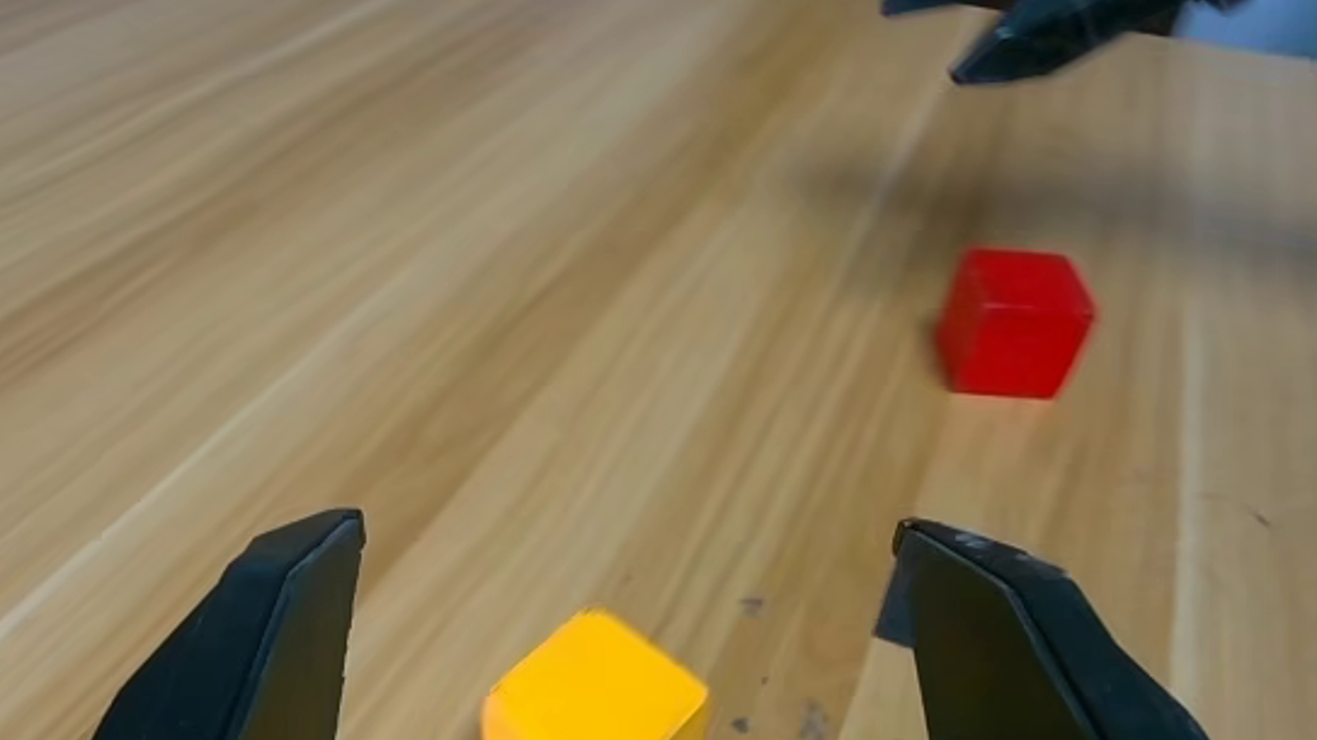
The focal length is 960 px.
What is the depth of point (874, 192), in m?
0.491
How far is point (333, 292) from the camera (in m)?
0.415
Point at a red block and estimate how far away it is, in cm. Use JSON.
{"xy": [1017, 319], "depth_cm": 34.8}
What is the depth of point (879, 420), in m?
0.364
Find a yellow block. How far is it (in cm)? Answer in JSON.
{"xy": [597, 719], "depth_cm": 21.9}
